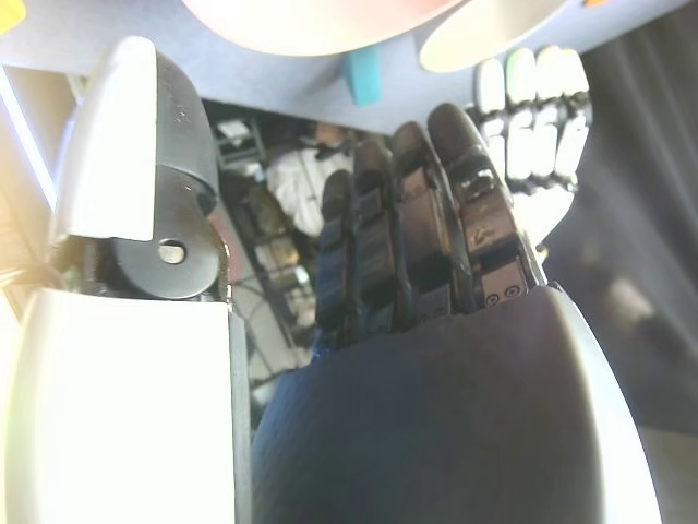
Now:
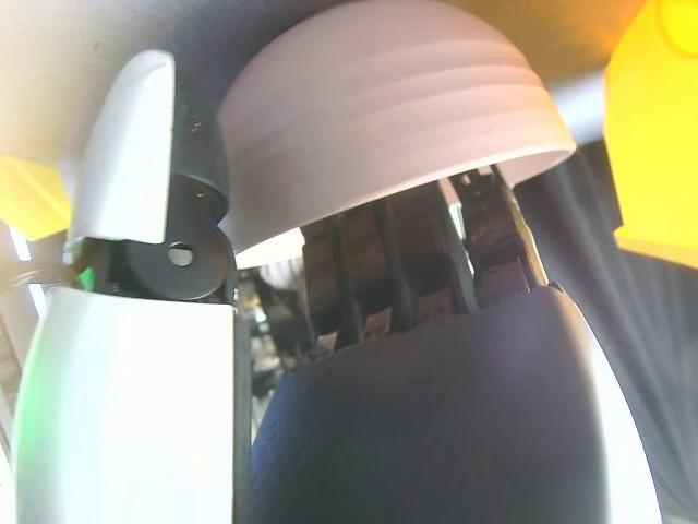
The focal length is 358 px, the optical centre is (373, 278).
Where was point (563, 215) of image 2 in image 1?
[624, 113]
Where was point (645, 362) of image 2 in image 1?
out of view
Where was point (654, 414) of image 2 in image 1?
out of view
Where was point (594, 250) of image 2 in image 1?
[663, 151]
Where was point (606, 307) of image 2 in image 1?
[676, 217]
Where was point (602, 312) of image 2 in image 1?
[671, 224]
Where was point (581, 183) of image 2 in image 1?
[647, 72]
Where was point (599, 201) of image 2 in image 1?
[668, 91]
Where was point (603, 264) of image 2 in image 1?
[673, 167]
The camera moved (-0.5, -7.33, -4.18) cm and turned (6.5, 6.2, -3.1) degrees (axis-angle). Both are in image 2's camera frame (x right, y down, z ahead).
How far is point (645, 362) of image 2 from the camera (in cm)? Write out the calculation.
Same point in image 1: out of view, so can't triangulate
Depth ≈ 80.1 cm
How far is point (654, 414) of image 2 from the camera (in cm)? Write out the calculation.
Same point in image 1: out of view, so can't triangulate
Depth ≈ 79.4 cm
